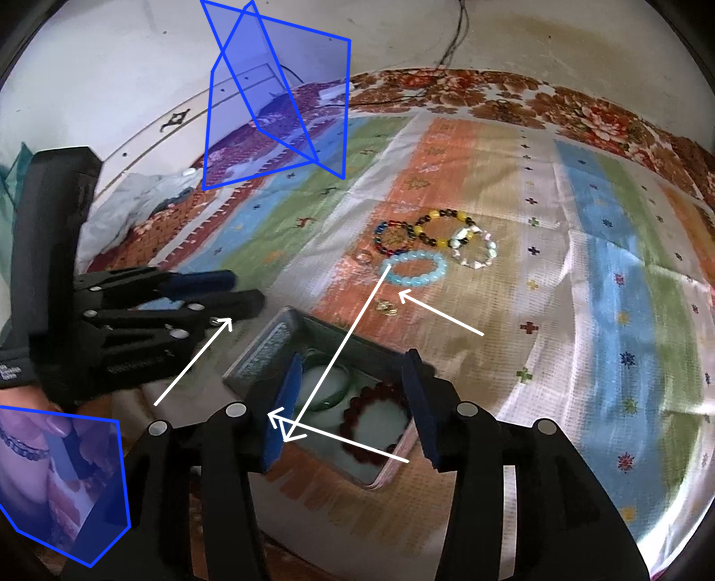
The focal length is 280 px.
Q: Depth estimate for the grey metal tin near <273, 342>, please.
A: 23.1 centimeters
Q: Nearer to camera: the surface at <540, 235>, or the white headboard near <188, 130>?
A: the surface at <540, 235>
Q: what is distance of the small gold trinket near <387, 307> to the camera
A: 29.7 centimeters
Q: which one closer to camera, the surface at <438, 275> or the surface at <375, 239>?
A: the surface at <438, 275>
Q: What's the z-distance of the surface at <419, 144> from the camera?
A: 52.1 centimeters
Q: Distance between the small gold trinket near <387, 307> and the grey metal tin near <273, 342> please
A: 12.8 centimeters
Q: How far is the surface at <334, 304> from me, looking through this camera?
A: 31.3 centimeters
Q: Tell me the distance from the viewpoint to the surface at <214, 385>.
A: 26.3 centimeters
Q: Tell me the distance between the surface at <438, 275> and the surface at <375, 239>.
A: 10.4 centimeters
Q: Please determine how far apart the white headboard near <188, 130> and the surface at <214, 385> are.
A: 99.5 centimeters
